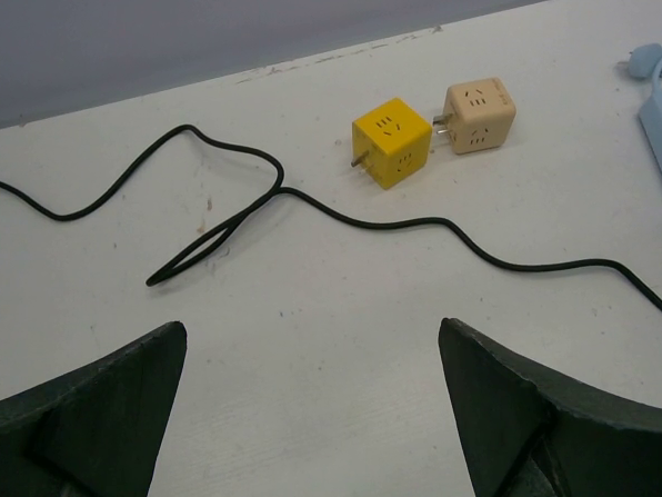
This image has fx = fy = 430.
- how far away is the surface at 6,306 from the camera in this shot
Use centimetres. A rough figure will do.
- Around 43 centimetres.
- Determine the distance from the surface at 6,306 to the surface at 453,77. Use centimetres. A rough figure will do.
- Just about 57 centimetres.
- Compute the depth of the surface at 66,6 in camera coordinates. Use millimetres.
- Looks like 494 millimetres.
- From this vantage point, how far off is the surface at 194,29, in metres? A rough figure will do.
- That's 0.55 metres.
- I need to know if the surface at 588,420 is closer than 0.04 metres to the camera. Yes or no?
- no
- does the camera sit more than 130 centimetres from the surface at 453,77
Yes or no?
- no
